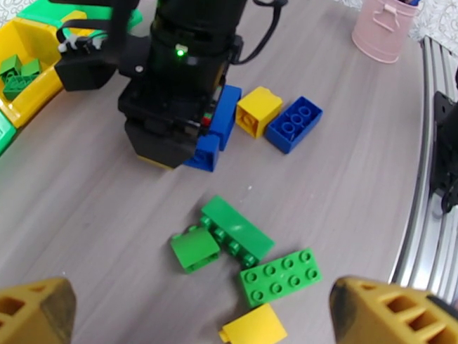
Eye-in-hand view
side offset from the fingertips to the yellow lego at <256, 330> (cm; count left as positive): -4
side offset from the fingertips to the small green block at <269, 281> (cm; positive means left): -6
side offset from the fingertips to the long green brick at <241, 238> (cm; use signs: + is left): -3
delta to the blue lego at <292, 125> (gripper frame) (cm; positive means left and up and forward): [-10, -2, 21]
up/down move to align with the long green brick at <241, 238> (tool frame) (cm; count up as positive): -7
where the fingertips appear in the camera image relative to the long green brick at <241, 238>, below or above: below
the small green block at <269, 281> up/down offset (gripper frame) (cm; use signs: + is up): -10
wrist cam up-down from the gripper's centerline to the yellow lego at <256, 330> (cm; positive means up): -11
